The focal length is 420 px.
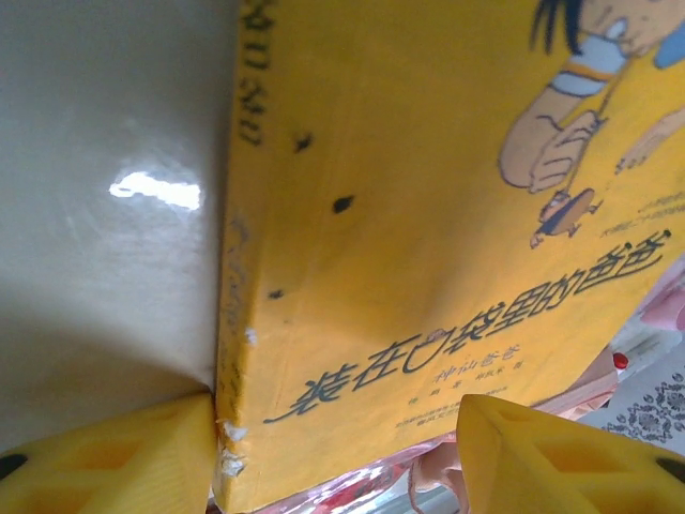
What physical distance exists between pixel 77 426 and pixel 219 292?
0.039 meters

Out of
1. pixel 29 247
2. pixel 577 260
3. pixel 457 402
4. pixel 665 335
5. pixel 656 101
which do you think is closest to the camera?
pixel 29 247

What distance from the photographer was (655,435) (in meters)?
0.717

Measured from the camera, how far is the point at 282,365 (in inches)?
3.02

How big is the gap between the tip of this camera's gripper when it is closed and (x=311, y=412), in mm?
6

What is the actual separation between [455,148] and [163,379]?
6.7 centimetres

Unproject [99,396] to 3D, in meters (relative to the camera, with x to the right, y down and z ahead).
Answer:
(-0.043, 0.025, 0.075)

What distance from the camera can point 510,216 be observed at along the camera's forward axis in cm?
7.9

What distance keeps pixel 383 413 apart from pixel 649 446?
0.062 metres

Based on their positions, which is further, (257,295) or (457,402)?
(457,402)

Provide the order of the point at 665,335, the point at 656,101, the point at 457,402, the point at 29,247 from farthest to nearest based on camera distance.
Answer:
the point at 665,335 > the point at 457,402 > the point at 656,101 > the point at 29,247

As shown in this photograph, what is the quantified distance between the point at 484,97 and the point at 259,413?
0.069 m

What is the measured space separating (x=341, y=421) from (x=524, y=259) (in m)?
0.059

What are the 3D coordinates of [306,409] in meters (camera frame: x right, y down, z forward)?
(-0.006, 0.033, 0.093)

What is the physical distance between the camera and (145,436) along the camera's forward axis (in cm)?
7.1

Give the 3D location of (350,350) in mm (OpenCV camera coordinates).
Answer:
(3, 18, 85)

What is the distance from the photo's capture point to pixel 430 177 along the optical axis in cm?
6.2

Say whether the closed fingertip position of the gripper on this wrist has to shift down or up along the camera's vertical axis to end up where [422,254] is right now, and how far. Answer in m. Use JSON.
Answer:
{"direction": "up", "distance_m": 0.035}

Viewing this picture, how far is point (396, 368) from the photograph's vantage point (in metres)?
0.100

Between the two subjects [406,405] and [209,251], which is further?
[406,405]

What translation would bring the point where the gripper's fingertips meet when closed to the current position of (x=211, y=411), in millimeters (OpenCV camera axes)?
(-27, -3, -6)

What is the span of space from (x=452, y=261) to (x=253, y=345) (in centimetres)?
4.0

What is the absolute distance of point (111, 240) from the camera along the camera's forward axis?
0.182 ft

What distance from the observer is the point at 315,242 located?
6.0cm

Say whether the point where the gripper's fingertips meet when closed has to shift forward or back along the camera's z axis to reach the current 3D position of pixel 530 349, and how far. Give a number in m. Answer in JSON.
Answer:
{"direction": "forward", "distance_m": 0.045}

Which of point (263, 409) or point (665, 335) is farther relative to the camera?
point (665, 335)

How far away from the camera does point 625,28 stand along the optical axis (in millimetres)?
60
